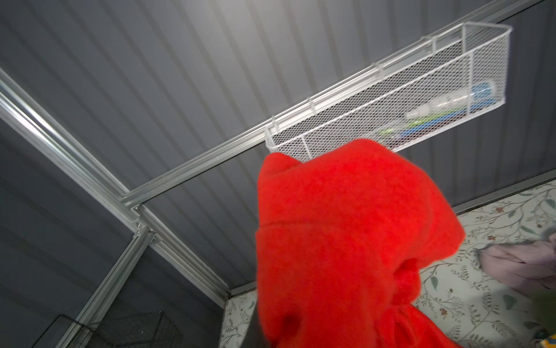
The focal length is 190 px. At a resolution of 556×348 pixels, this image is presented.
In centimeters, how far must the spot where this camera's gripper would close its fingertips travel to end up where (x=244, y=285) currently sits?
73.5

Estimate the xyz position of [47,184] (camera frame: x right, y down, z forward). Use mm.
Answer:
(-471, 20, 398)

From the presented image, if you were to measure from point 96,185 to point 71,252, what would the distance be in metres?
0.15

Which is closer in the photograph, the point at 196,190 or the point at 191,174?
the point at 191,174

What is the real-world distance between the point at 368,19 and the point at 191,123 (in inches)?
15.83

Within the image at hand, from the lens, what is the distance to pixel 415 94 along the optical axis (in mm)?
334

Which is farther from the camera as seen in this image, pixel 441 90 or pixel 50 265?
pixel 50 265

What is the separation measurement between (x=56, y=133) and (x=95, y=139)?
6.4cm

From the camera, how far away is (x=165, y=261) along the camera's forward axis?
0.58m

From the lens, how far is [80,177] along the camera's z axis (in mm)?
450

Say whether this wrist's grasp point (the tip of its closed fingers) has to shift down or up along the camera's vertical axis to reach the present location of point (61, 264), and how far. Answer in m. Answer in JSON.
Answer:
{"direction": "down", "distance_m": 0.109}

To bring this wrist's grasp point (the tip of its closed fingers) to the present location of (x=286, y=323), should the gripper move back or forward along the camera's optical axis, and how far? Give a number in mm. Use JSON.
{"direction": "back", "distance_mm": 30}

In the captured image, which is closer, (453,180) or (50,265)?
(50,265)

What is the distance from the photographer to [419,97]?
33.8 centimetres

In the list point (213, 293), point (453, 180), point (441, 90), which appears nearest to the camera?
point (441, 90)

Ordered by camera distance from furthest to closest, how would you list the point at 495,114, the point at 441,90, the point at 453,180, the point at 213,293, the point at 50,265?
the point at 213,293 > the point at 453,180 > the point at 495,114 > the point at 50,265 > the point at 441,90

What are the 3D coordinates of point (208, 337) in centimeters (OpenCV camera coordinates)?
(-22.1, 48.4, 61.6)

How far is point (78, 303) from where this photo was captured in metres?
0.37

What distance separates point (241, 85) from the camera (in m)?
0.40

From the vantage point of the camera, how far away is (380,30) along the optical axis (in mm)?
368

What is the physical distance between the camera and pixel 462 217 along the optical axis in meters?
0.55

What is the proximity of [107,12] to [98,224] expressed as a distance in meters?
0.41

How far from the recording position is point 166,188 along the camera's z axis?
0.49 m

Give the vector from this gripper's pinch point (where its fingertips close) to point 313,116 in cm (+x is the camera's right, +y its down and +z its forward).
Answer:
(7.7, -16.7, 32.5)

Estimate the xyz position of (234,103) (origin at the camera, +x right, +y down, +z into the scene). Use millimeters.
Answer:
(-94, -142, 422)

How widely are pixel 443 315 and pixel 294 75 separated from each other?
577 mm

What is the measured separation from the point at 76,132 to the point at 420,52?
0.74m
